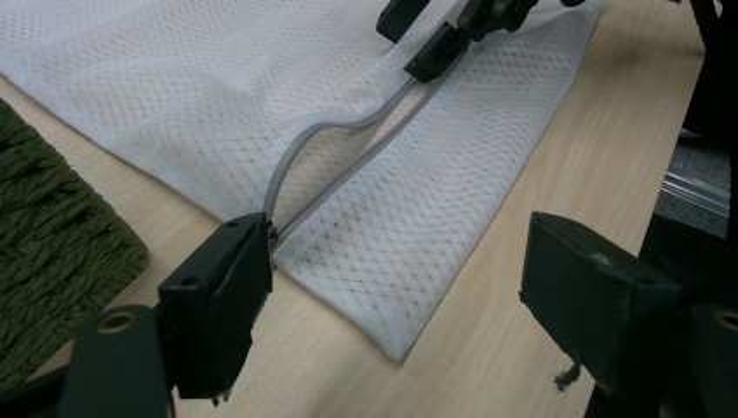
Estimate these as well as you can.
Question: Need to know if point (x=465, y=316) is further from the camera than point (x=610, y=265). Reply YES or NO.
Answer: YES

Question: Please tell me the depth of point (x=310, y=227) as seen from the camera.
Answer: 191 millimetres

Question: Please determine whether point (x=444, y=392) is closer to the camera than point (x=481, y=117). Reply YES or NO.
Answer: YES

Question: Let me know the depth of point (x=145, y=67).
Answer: 252 millimetres

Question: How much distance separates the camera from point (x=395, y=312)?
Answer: 167 millimetres

